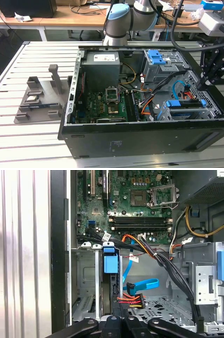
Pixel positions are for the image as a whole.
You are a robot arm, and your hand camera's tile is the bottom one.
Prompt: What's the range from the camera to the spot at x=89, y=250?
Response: The depth is 28.9 centimeters.

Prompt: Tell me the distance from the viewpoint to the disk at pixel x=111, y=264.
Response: 21.3 centimeters.

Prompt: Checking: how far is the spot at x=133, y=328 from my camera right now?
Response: Estimated at 9.4 centimeters.

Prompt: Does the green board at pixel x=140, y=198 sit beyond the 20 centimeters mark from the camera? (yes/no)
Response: Yes

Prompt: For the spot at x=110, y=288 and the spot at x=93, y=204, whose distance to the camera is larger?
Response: The spot at x=93, y=204, it's more distant.

